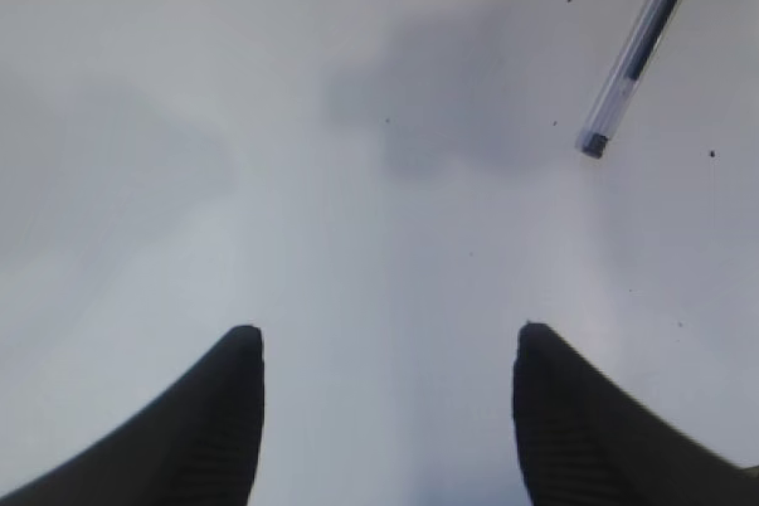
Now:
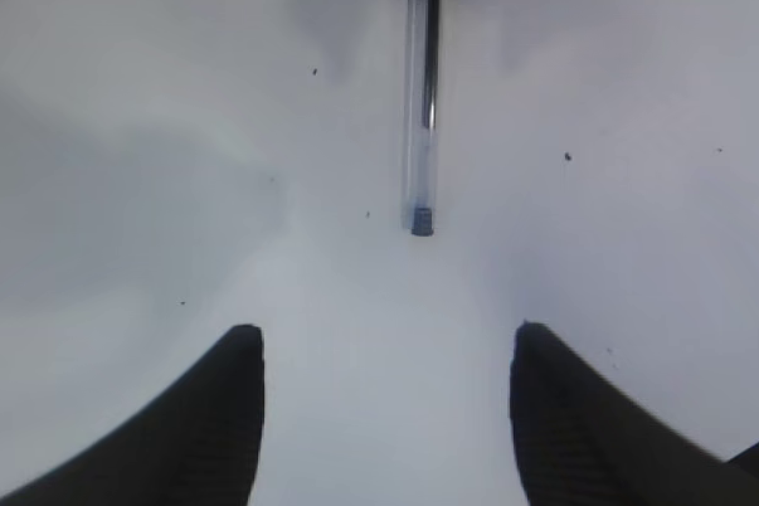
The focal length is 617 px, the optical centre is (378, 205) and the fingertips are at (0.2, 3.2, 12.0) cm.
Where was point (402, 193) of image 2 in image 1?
[589, 119]
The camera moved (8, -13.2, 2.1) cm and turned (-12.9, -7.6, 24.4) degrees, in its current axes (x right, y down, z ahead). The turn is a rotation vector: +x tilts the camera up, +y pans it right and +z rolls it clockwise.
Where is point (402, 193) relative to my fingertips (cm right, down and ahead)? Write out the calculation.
In image 1: (589, 119)
Lens distortion: small
Corrected for the turn = (589, 119) rotated by (12.9, 7.6, -24.4) degrees = (609, -146)
Parallax in y = -146 - 193 = -339 px
Pixels from centre = -146 - 205 = -351 px
Depth = (focal length × move down - pixels from centre × move ahead) / parallax = (617 × (-13.2) - (-351) × 2.1) / (-339) = (-8144.4 - (-737.1)) / (-339) = -7407.3 / (-339) = 21.9 cm
Right of the camera = (x - centre x) × depth / focal length = (402 - 378) × 21.9 / 617 = 0.9 cm
Down from the camera = (y - centre y) × depth / focal length = (193 - 205) × 21.9 / 617 = -0.4 cm
From the fingertips = (right, down, depth) - fingertips = (0.9, -0.4, 21.9) - (0.2, 3.2, 12.0) = (0.7, -3.6, 9.9) cm
Would the fingertips close on that exact spot? no
